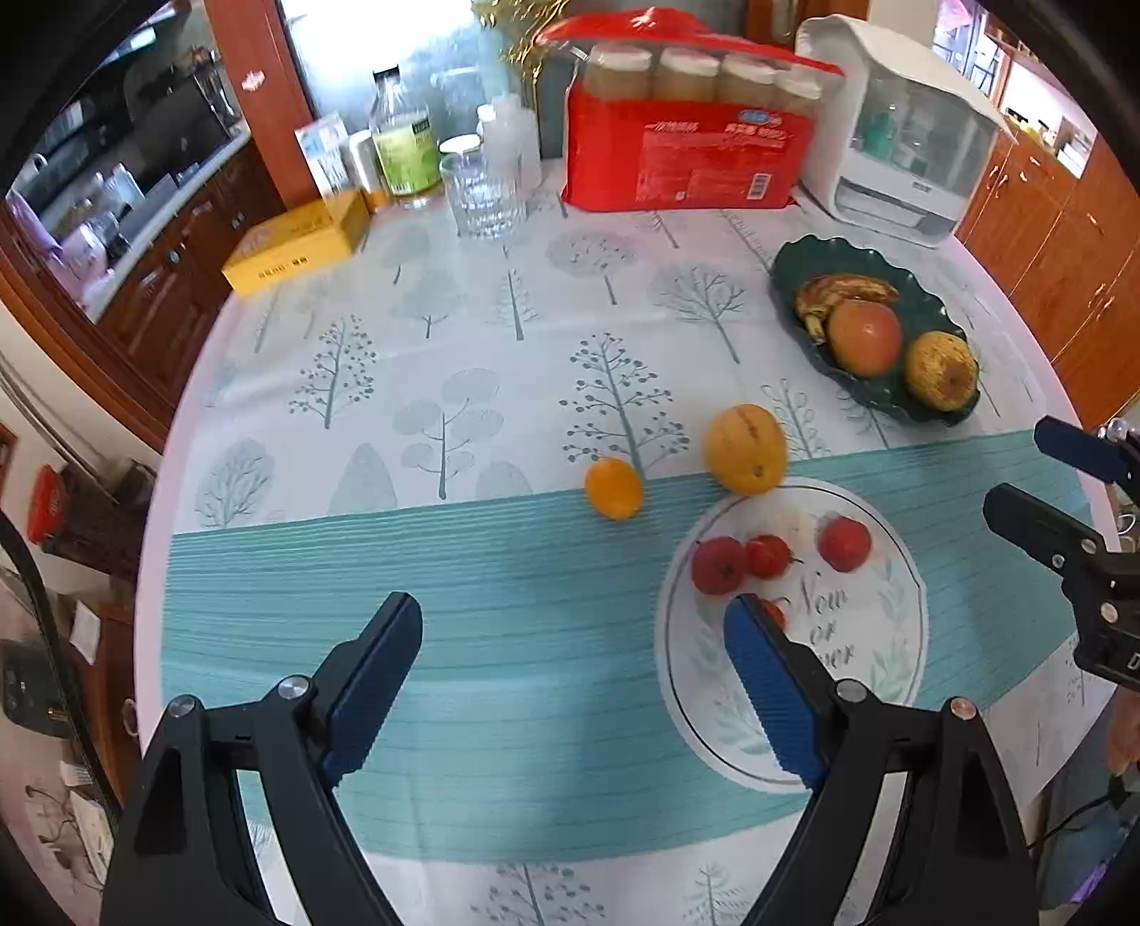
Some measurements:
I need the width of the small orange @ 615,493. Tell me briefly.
That'd be about 3.3 centimeters.
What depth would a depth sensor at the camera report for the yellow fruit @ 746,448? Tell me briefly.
Roughly 22.7 centimeters from the viewpoint.
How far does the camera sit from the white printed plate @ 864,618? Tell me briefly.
It's 22.4 centimeters away.
